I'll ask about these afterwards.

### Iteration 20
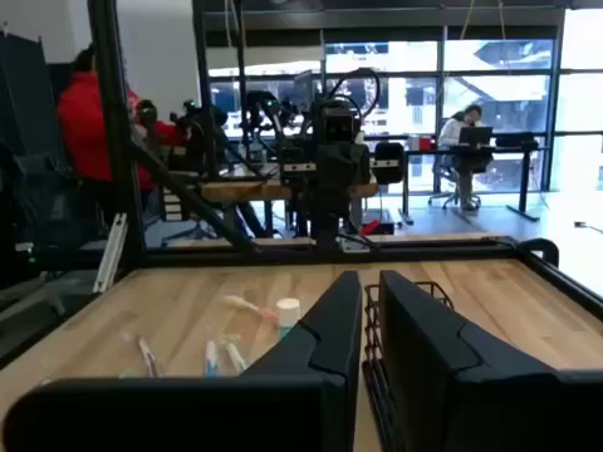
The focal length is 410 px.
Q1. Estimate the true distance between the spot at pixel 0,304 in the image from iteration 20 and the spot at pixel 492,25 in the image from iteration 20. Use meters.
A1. 4.84


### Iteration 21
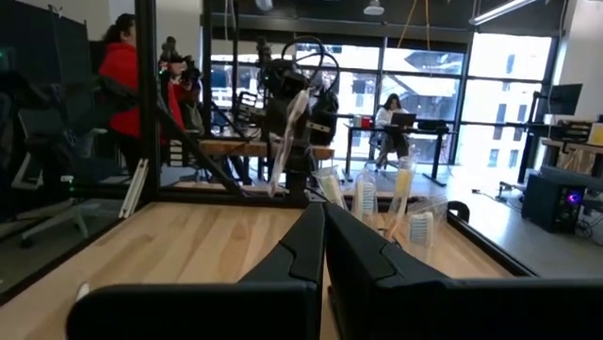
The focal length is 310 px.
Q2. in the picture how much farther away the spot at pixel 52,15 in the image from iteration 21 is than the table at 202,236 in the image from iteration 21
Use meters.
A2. 2.16

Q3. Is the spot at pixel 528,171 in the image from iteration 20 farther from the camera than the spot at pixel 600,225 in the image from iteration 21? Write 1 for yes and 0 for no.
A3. 1

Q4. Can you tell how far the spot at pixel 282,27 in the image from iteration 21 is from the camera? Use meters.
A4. 4.04

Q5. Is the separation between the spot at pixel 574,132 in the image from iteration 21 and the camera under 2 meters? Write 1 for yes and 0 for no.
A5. 0

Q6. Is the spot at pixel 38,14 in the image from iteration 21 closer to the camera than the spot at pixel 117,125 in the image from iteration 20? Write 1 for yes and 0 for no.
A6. 0

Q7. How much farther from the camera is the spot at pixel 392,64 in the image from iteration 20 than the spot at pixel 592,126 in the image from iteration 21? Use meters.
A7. 1.51

